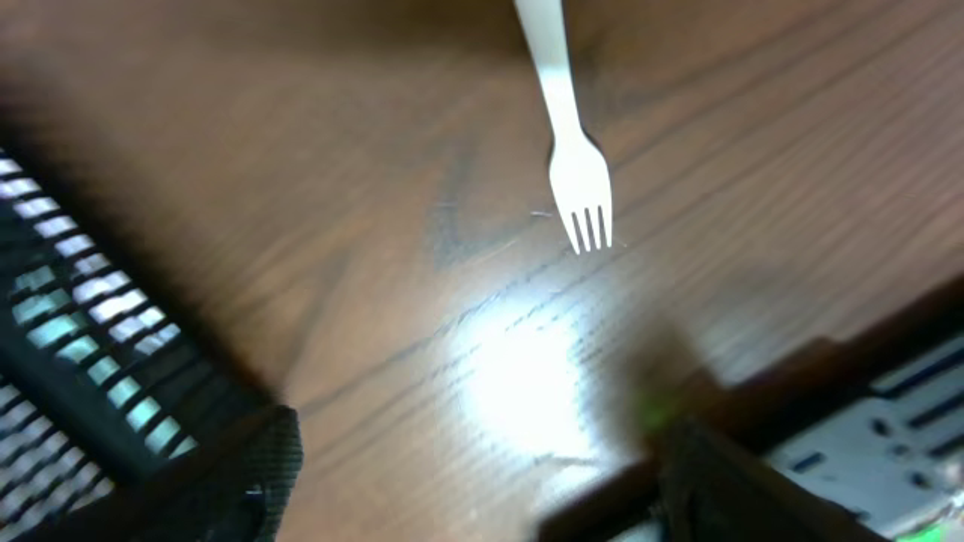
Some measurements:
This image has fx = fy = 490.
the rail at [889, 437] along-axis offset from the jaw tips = 9.0 cm
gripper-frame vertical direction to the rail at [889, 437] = down
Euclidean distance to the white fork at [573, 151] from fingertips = 16.6 cm
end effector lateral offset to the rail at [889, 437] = right 17.7 cm
